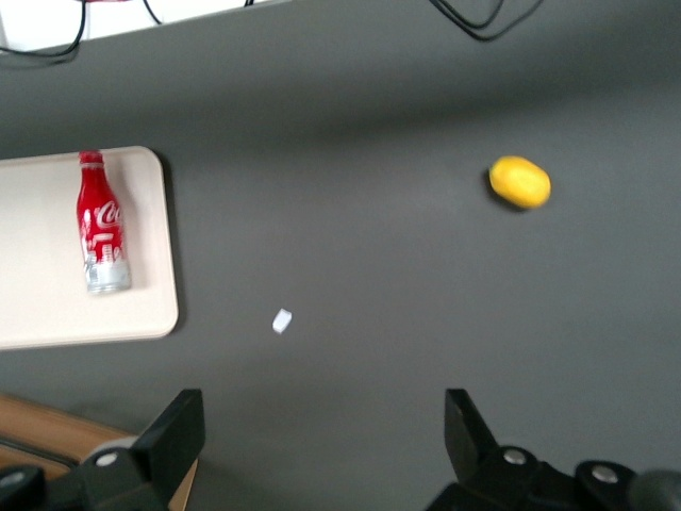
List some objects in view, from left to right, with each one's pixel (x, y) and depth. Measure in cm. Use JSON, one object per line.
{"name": "white tray", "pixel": [45, 300], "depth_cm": 58.7}
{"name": "red coca-cola bottle", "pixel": [98, 210], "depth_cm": 54.5}
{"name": "small white eraser", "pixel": [283, 317], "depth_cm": 57.8}
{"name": "yellow lemon", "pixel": [517, 180], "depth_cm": 50.9}

